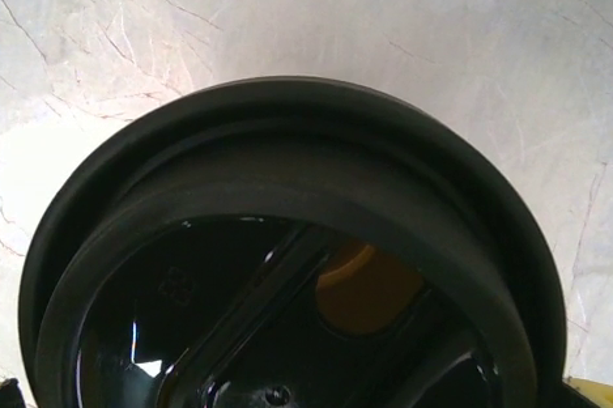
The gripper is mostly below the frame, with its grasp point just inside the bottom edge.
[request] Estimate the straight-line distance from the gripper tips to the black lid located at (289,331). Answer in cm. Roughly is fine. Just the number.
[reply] 2
